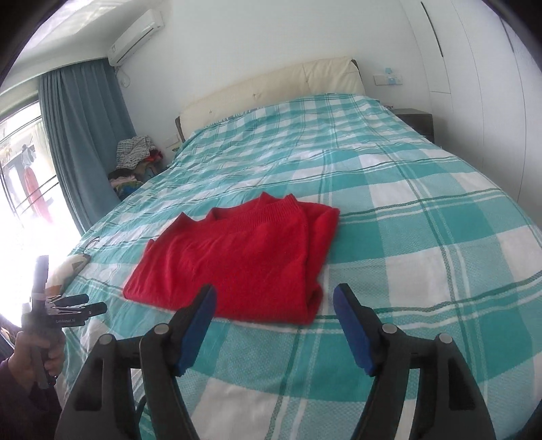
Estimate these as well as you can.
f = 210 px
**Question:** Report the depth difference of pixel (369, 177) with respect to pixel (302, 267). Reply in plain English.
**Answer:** It's 0.138m farther away.

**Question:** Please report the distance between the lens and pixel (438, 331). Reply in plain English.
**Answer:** 0.134m or so.

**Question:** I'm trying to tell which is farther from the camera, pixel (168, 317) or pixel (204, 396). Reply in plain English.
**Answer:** It's pixel (168, 317).

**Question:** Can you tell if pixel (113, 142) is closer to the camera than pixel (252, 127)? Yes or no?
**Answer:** no

